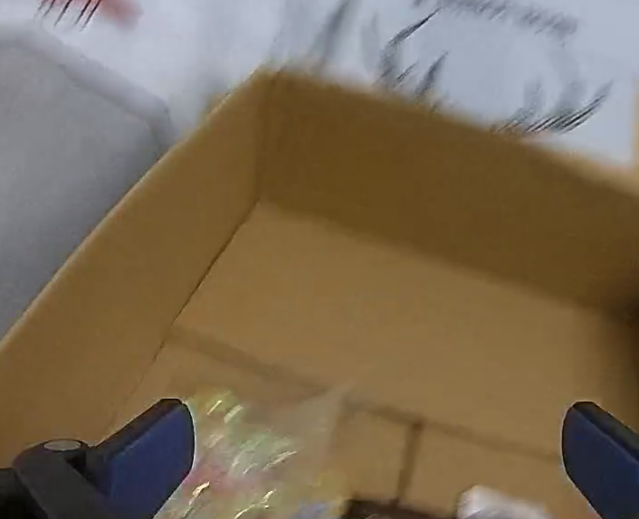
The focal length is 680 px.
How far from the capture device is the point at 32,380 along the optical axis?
21.4 centimetres

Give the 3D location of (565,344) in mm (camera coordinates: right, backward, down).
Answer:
(146, -385, 52)

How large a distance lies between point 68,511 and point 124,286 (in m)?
0.203

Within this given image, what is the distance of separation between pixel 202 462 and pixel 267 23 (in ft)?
1.041

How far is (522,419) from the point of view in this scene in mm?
340

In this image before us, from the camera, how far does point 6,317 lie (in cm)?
22.5

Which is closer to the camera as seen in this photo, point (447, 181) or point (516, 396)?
point (516, 396)

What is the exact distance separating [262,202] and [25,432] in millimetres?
252

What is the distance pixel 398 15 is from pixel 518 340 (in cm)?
25.8

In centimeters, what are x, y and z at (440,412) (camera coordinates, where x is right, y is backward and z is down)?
(6.1, -33.6, 7.8)

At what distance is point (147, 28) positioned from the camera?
1.203 feet

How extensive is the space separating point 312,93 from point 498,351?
0.600 ft

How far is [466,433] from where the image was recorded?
1.076 feet

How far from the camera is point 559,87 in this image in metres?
0.473

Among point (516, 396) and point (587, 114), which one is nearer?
point (516, 396)

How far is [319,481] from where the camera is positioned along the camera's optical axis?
0.895ft

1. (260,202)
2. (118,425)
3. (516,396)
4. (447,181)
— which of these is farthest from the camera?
(260,202)

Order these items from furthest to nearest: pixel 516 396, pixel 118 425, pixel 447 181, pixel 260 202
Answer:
pixel 260 202 > pixel 447 181 > pixel 516 396 > pixel 118 425

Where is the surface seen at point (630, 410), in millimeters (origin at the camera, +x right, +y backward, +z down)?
(174, -350, 86)

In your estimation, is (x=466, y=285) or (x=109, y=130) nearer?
(x=109, y=130)

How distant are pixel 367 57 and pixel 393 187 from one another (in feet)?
0.417

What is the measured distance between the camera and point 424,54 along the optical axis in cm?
47.9

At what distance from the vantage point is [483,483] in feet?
1.007
